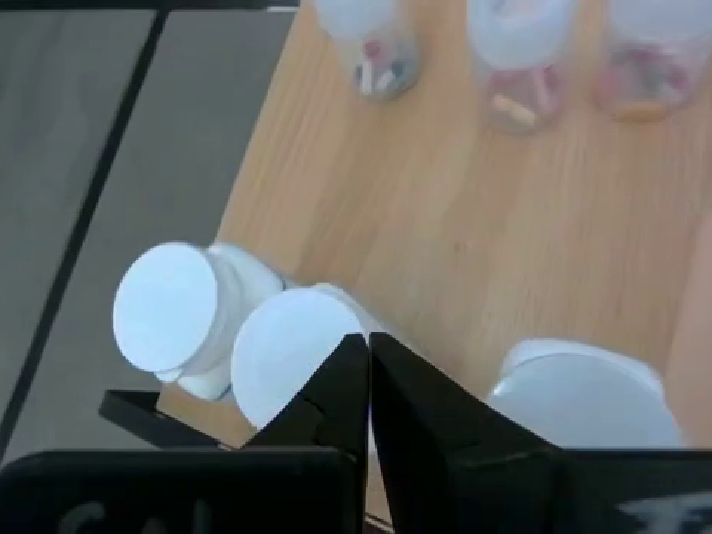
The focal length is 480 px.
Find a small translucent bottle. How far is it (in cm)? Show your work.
Position in the image: (367, 27)
Opposite edges: (340, 55), (409, 23)
Size in pixels = √((409 − 340)² + (55 − 23)²) = 76 px
Real size ≈ 3.1 cm
Distance = focal length × real size ÷ size in pixels = 480 × 3.1 ÷ 76 = 19.6 cm
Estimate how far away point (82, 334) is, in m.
1.551
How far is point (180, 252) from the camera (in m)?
0.145
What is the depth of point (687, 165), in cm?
16.5
